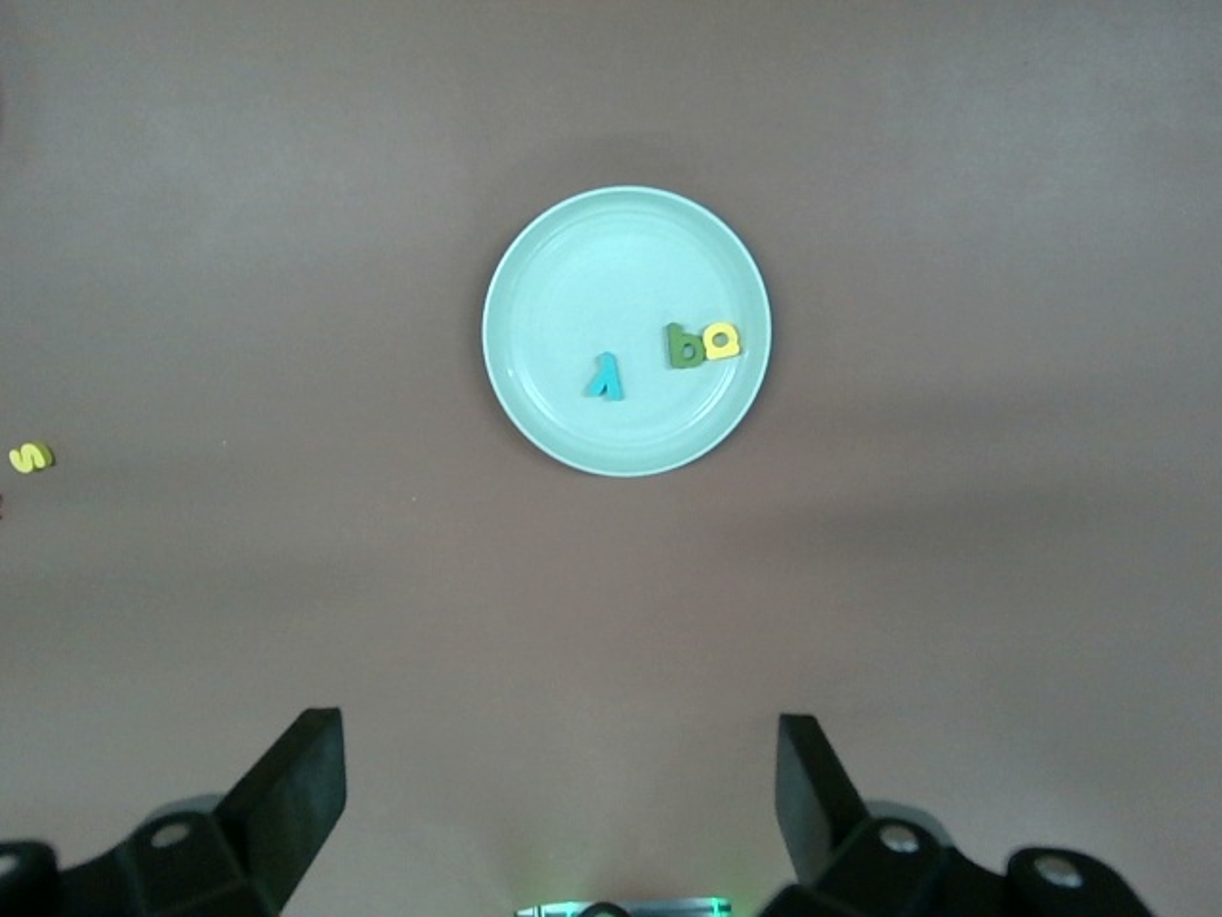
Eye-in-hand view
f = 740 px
Looking at the blue plate, how wide is it? Reply in plain English.

I'd say 19.7cm.

Work out how far the blue plate is from the camera's viewpoint. Reply in plain English.

51.4cm or so.

